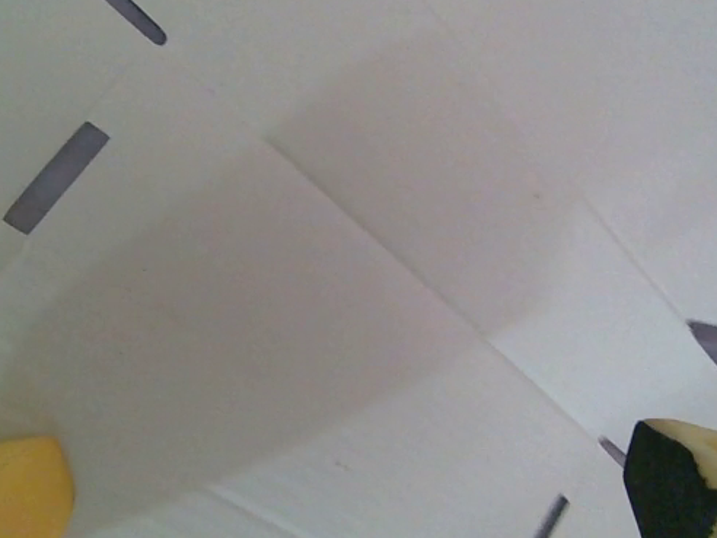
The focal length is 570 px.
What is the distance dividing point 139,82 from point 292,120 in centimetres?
2.8

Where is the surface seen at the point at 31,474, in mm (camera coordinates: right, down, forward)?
(-48, 30, 83)

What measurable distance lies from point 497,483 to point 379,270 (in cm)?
6.5

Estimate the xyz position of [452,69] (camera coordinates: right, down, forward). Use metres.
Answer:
(0.020, -0.043, 0.121)

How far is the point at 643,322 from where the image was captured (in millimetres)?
163

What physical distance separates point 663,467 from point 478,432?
0.056 m

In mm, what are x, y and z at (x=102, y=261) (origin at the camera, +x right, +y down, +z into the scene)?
(-42, -1, 92)

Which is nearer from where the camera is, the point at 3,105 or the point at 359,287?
the point at 3,105

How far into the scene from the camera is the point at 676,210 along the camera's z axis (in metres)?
0.164

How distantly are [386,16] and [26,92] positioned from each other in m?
0.067

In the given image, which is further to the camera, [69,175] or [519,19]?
[519,19]

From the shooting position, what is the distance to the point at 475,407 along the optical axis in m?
0.137

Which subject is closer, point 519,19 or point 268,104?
point 268,104

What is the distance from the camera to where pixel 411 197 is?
0.395 ft

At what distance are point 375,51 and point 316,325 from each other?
0.182ft

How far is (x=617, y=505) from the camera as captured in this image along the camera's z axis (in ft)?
0.552

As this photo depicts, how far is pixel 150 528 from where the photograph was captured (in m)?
0.103

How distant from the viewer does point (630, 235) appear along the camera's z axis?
0.156 meters

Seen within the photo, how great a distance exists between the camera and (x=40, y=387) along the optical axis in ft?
0.295

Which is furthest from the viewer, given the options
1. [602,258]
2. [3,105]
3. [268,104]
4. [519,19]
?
[602,258]

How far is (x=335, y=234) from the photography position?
11.3 centimetres

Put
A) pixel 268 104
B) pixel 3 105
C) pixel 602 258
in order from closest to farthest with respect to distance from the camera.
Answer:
pixel 3 105, pixel 268 104, pixel 602 258

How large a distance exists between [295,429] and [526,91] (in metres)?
0.091
